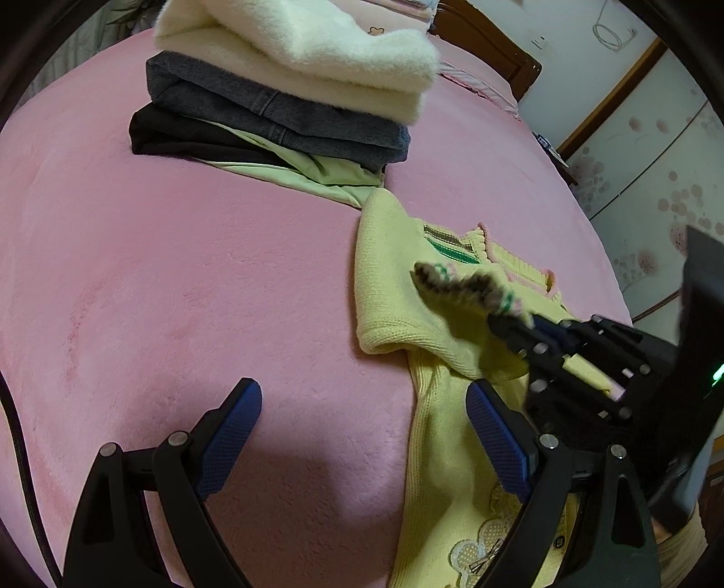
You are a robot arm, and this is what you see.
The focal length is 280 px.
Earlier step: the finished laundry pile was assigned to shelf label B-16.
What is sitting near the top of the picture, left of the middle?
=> It is a stack of folded clothes with a fluffy cream item on top.
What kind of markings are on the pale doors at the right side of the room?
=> They have clusters of brownish-pink round spots that look a bit like flowers.
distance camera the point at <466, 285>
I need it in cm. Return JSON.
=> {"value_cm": 16.2}
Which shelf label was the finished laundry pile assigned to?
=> It was assigned to shelf label B-16.
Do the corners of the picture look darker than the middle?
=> Yes, the corners are dark, with a black curved edge around the view.
